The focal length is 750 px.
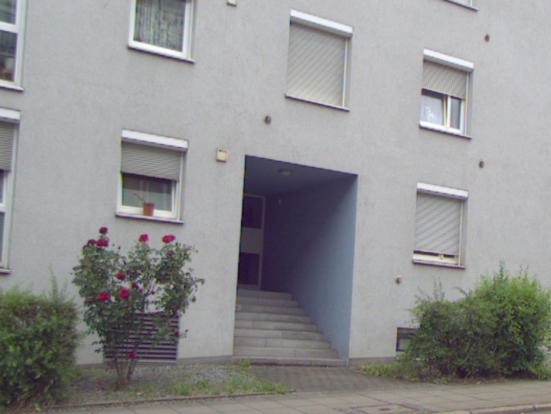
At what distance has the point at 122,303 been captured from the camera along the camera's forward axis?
11030 millimetres

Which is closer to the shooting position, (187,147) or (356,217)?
(187,147)

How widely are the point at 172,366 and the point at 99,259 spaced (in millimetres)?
2222

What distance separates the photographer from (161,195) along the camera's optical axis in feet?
43.8

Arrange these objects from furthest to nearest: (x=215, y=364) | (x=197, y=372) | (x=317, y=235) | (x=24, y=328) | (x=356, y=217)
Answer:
(x=317, y=235), (x=356, y=217), (x=215, y=364), (x=197, y=372), (x=24, y=328)

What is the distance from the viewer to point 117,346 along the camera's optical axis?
431 inches

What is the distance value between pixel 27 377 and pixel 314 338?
6875mm

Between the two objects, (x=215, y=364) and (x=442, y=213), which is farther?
(x=442, y=213)

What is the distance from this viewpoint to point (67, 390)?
10.1 meters

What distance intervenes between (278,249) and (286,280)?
0.88 m

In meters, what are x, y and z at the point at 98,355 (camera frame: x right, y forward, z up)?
(-2.91, 12.40, -2.36)

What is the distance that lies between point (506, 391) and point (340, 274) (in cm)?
468

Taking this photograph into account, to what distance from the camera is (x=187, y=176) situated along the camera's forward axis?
43.7ft

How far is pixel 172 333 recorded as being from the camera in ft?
34.8

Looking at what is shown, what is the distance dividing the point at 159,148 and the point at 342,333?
4.94 metres

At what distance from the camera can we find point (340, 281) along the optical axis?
1505 cm

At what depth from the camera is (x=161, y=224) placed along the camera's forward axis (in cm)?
1306

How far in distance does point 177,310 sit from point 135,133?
117 inches

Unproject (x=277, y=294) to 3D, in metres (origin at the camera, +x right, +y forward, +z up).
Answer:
(0.04, 16.47, -1.86)

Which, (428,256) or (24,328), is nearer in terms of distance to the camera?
(24,328)

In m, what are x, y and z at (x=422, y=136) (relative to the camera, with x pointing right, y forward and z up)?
(3.09, 15.92, 1.42)

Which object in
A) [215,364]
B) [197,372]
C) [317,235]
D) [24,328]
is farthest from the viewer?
[317,235]

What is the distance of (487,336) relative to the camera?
12922mm
